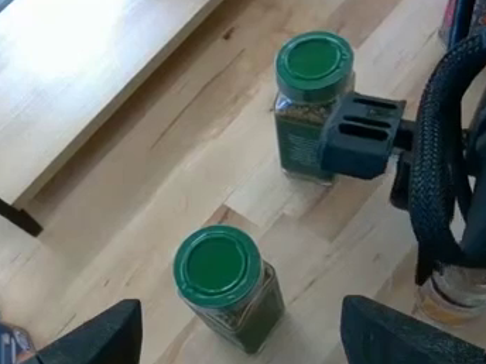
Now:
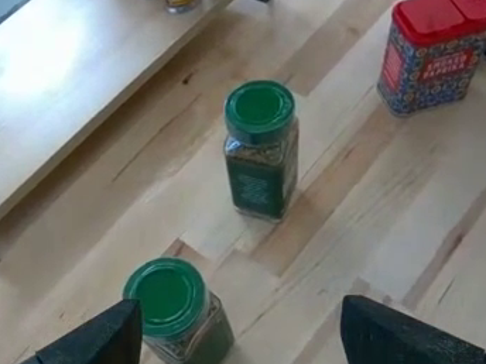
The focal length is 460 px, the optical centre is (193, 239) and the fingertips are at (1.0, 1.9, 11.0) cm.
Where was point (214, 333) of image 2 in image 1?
[266, 302]
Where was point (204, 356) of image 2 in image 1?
[255, 325]
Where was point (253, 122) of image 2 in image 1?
[306, 78]
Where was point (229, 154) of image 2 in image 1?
[279, 113]
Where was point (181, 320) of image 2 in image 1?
[236, 290]
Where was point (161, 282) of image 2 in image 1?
[214, 251]
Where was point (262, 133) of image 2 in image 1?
[316, 89]
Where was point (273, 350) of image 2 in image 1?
[325, 317]
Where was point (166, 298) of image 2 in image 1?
[219, 267]
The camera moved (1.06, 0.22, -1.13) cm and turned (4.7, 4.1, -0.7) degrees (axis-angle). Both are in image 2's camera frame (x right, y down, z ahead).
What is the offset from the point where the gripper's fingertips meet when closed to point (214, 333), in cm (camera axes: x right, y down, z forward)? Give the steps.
Same point in image 1: (266, 302)
Lens distortion: small, but there's too little parallax to triangulate reliably
Estimated depth ≈ 26.9 cm
Right of the camera = (x − centre x) × depth ÷ focal length = (214 − 193) × 26.9 ÷ 460 = 1.2 cm
Down from the camera = (y − centre y) × depth ÷ focal length = (333 − 239) × 26.9 ÷ 460 = 5.5 cm
Offset = (right, down, depth) − fingertips = (1.2, 5.5, 26.9) − (1.0, 1.9, 11.0) = (0.2, 3.6, 15.9) cm
Between the fingers? no
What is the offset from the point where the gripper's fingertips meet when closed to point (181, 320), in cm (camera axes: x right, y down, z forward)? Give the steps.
Same point in image 1: (236, 290)
Lens distortion: small
Without the rotation = (236, 290) rotated by (-4.7, -4.1, 0.7) degrees = (202, 329)
Shift in x = 202 − 181 = 21 px
Pixels from centre = 202 − 193 = 9 px
Depth = (focal length × move right − pixels from centre × move ahead) ÷ shift = (460 × 1.06 − 9 × (-1.13)) ÷ 21 = (487.6 − (-10.17)) ÷ 21 = 497.77 ÷ 21 = 23.7 cm
Right of the camera = (x − centre x) × depth ÷ focal length = (181 − 193) × 23.7 ÷ 460 = -0.6 cm
Down from the camera = (y − centre y) × depth ÷ focal length = (320 − 239) × 23.7 ÷ 460 = 4.2 cm
Offset = (right, down, depth) − fingertips = (-0.6, 4.2, 23.7) − (1.0, 1.9, 11.0) = (-1.6, 2.3, 12.7) cm
Between the fingers? no
